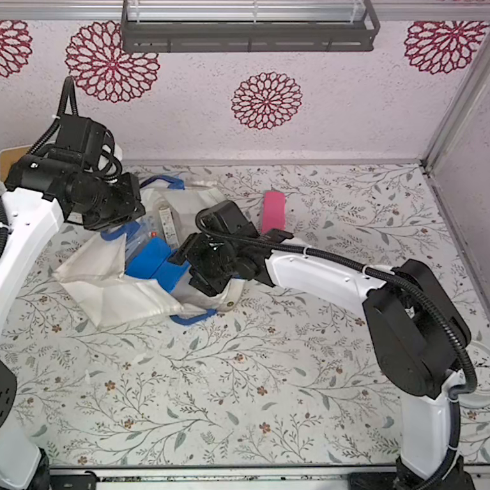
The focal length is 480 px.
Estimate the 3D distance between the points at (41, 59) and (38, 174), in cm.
58.9
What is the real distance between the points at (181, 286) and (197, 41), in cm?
47.8
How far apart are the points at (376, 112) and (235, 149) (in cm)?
36.0
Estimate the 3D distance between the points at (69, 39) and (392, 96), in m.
0.759
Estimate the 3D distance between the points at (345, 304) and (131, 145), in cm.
79.9
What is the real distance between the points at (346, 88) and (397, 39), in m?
0.151
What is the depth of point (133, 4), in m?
0.929
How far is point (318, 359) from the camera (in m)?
0.915
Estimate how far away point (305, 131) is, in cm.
122.5
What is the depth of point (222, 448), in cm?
81.2
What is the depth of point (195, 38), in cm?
89.0
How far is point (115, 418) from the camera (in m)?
0.842
